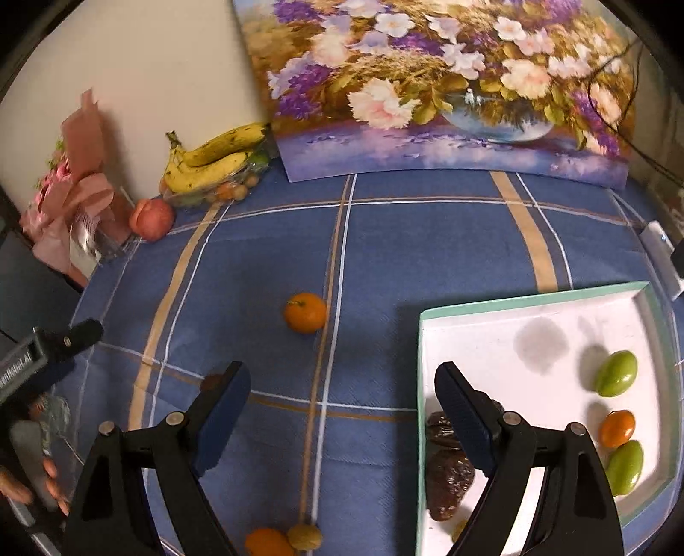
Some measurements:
(1) Pixel [206, 295] or pixel [249, 104]: which one is farther away from the camera?
a: pixel [206, 295] b: pixel [249, 104]
Solution: b
(2) Pixel [251, 155] or pixel [471, 274]: which one is farther away from the camera?
a: pixel [471, 274] b: pixel [251, 155]
Solution: b
(3) Pixel [237, 285] or pixel [542, 410]: which one is farther away from the camera?
a: pixel [237, 285] b: pixel [542, 410]
Solution: a
(4) Tell me the distance between pixel [358, 168] and pixel [237, 285].
a: 0.16 m b: 0.11 m c: 0.22 m
Solution: c
(5) I want to know how far pixel [358, 168] is from the camera.
a: 0.17 m b: 0.33 m c: 1.24 m d: 0.64 m
Solution: b
(6) Give the 3D distance separating pixel [206, 295] and pixel [542, 410].
a: 0.03 m b: 0.35 m c: 0.07 m d: 0.16 m
Solution: b
